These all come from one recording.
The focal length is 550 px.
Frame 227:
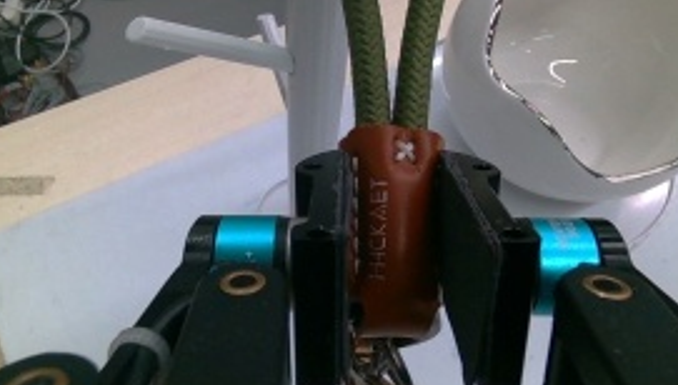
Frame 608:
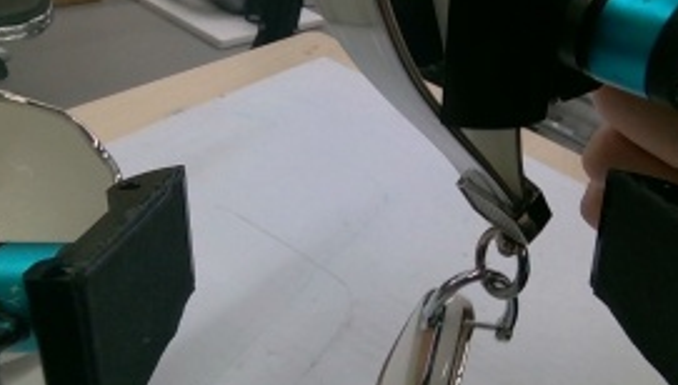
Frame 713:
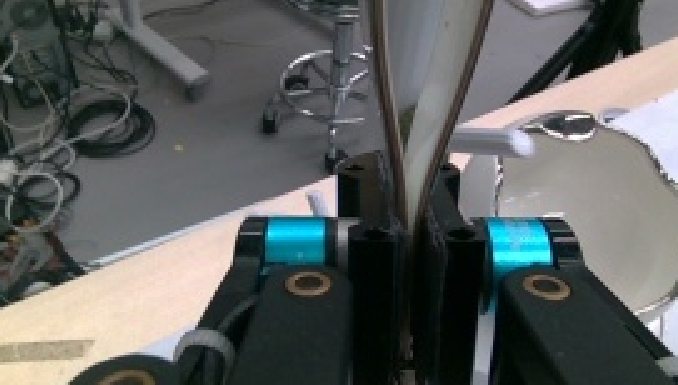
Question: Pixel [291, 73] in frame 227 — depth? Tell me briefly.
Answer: The depth of pixel [291, 73] in frame 227 is 6.7 inches.

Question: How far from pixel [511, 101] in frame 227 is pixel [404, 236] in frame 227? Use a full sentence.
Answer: The vector from pixel [404, 236] in frame 227 to pixel [511, 101] in frame 227 has a length of 6.0 inches.

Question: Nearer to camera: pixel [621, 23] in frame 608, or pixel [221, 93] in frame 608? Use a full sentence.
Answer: Of pixel [621, 23] in frame 608 and pixel [221, 93] in frame 608, the lower depth value goes to pixel [621, 23] in frame 608.

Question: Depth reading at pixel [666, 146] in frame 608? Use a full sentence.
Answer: Pixel [666, 146] in frame 608 appears at a camera distance of 5.3 inches.

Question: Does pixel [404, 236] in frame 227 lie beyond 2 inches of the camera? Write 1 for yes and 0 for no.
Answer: 1

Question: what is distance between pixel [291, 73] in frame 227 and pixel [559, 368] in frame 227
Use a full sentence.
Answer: Pixel [291, 73] in frame 227 and pixel [559, 368] in frame 227 sit about 4.8 inches from each other.

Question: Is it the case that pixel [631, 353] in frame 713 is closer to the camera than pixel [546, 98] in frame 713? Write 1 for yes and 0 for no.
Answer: 1

